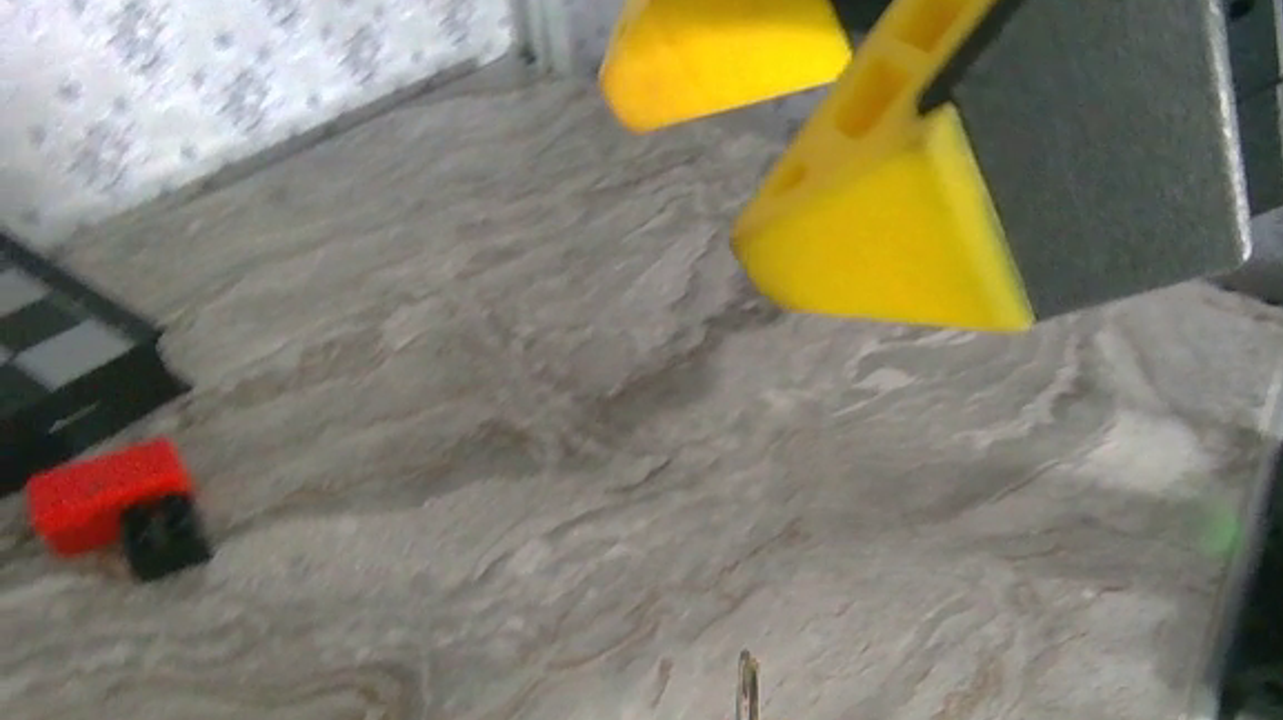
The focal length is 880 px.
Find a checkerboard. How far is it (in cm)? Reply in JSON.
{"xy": [81, 365], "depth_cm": 43.7}
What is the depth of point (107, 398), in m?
0.45
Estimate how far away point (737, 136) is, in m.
0.73
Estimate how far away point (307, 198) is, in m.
0.64
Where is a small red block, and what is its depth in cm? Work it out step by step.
Location: (76, 498)
Edge pixels: (97, 458), (119, 526)
Size in the image = √((119 − 97)² + (526 − 458)²) = 71 px
Actual size ≈ 3.4 cm
Depth = focal length × actual size / size in the image = 880 × 3.4 / 71 = 42.1 cm
